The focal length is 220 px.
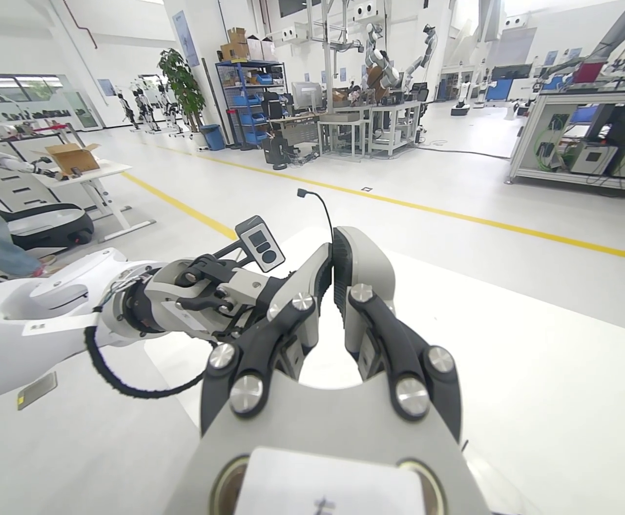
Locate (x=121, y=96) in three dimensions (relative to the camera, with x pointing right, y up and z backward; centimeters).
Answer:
(-541.3, 372.7, -559.9)

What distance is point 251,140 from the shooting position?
16.080 feet

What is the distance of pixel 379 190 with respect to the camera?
2.799 metres

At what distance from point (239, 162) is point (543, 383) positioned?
15.792 ft

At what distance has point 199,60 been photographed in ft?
13.773

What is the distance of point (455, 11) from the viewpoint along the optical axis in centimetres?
481.1

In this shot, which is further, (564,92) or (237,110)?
(237,110)

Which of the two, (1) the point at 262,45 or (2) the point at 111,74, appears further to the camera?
(2) the point at 111,74

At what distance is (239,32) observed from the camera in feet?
13.136

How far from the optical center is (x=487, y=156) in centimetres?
361.3

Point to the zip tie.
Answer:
(326, 213)

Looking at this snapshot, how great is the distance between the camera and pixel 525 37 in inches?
183.27

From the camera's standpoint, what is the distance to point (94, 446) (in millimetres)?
826

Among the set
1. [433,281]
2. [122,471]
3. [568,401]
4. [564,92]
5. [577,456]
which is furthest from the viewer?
[564,92]

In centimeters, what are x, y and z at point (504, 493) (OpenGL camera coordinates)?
(22.2, -32.5, -27.6)

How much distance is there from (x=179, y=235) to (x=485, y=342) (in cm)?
251.9

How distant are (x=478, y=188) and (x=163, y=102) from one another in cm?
767.9

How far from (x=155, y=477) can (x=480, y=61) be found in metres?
7.959
